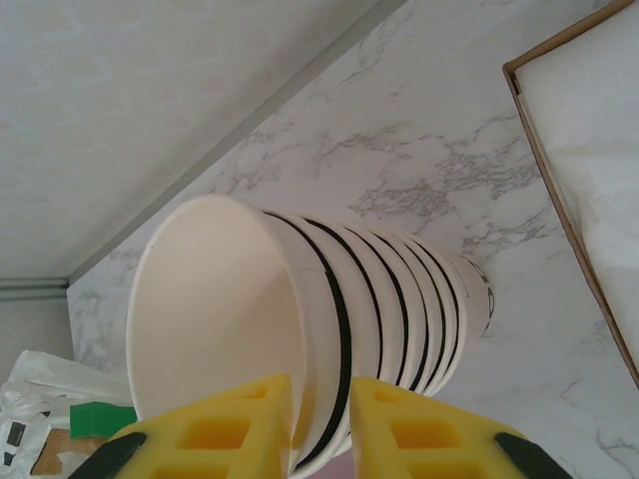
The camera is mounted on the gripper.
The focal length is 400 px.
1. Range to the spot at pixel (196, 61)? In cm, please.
Approx. 34.3 cm.
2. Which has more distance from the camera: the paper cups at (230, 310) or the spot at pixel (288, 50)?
The spot at pixel (288, 50).
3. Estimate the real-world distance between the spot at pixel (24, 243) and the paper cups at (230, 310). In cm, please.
Approx. 56.1 cm.
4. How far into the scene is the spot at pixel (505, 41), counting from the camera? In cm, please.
Approx. 26.4 cm.
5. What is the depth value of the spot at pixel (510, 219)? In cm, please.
Approx. 25.8 cm.
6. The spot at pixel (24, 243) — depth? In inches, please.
Approx. 22.0 in.
